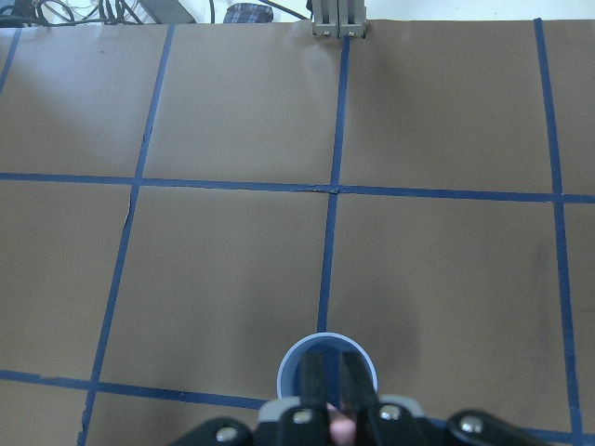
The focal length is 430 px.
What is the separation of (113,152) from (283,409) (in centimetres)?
49.2

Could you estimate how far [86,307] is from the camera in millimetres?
500

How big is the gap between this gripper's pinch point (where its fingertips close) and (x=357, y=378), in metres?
0.026

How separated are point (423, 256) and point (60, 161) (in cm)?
46.9

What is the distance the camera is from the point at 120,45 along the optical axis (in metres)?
0.602

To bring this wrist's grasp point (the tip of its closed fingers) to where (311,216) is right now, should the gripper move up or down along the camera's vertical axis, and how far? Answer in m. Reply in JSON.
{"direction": "up", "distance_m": 0.068}

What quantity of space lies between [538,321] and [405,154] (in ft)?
0.739

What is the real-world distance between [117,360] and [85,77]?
38.3 centimetres

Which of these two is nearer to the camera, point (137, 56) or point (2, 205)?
point (2, 205)

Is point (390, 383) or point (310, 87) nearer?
point (390, 383)

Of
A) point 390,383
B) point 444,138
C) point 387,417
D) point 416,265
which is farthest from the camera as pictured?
point 444,138

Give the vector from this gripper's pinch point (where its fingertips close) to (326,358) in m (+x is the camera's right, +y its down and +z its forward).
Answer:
(0.017, 0.079, 0.282)

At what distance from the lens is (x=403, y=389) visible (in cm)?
43.2

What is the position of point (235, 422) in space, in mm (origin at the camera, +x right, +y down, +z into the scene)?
(-16, 51, 110)

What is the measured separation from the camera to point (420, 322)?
449mm

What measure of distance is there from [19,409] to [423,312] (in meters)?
0.455

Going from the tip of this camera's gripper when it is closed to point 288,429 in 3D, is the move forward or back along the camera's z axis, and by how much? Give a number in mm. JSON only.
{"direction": "back", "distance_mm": 53}

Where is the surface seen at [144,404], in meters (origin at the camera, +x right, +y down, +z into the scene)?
(-0.165, 0.193, 0.461)

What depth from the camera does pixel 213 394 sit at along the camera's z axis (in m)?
0.454

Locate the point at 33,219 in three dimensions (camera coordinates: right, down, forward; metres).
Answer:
(-0.334, -0.006, 0.542)

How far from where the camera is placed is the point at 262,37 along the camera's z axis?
1.886ft

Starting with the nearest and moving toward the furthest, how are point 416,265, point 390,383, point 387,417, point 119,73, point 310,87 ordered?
point 387,417 < point 390,383 < point 416,265 < point 310,87 < point 119,73

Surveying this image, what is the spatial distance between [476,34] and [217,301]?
1.484 ft

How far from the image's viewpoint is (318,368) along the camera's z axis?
0.142 meters

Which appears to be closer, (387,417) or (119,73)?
(387,417)

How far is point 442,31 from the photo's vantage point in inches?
21.40

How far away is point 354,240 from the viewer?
0.483 metres
